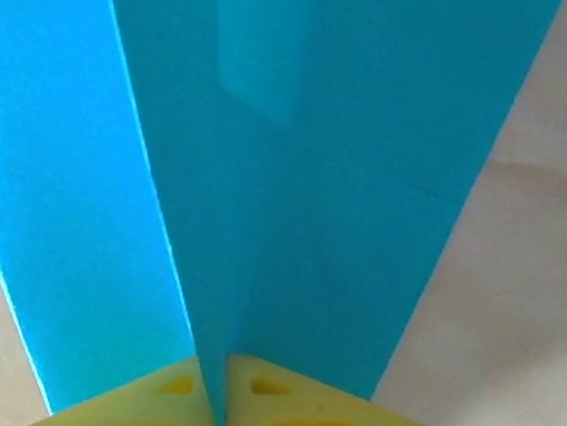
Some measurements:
measured depth of the paper at <341, 11>	93 mm
the spot at <175, 318> z distance from camera	92 mm
real distance the paper at <341, 11> to the spot at <329, 253>	37 mm
distance from camera to the spot at <236, 90>	91 mm
